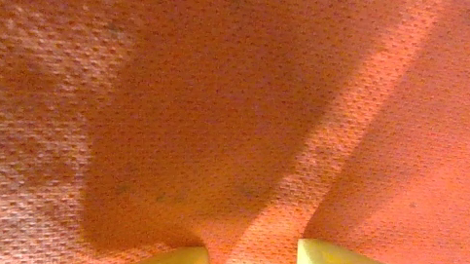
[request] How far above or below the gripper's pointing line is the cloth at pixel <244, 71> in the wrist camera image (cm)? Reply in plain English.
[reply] Move 4.9 cm up.
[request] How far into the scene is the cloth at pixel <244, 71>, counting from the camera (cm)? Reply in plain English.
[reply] I'd estimate 7.3 cm.
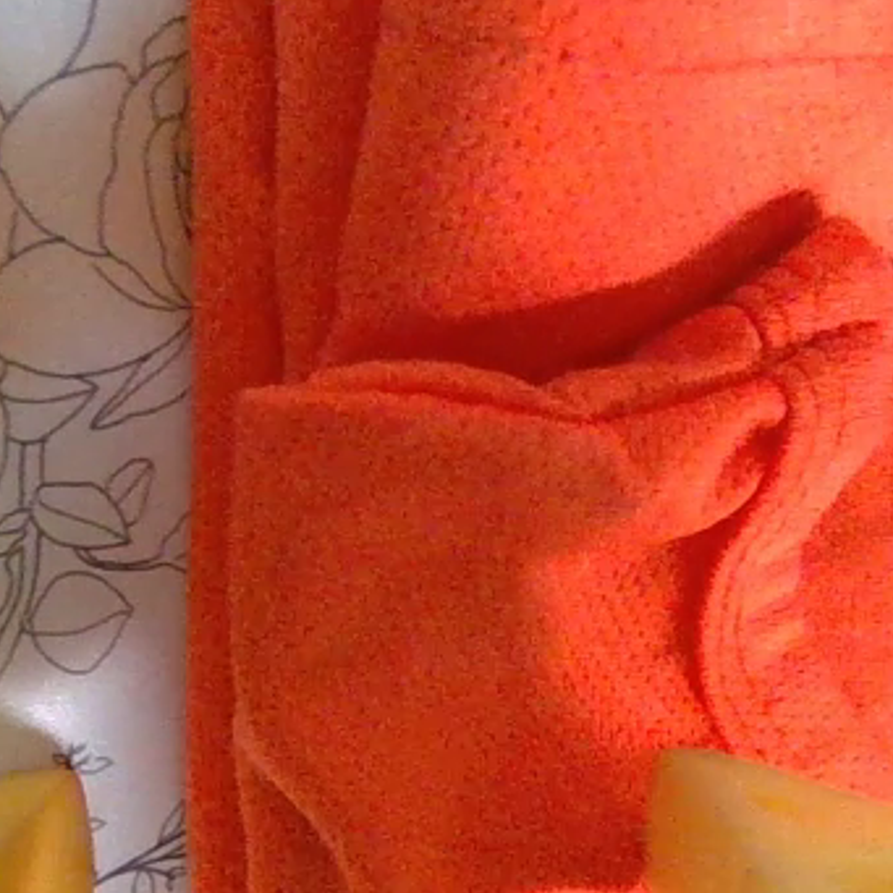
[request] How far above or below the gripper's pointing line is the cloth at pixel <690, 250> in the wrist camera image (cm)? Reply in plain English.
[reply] Move 4.6 cm up.
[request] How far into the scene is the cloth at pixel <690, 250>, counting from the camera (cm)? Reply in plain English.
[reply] I'd estimate 9.4 cm.
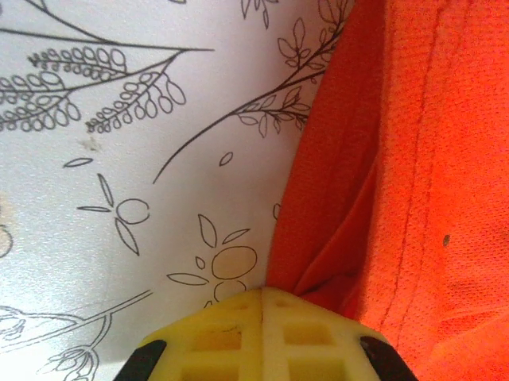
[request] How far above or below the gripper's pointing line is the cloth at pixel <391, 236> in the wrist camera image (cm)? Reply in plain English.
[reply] Move 2.9 cm up.
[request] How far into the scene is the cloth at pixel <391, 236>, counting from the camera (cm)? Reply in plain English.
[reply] I'd estimate 7.6 cm.
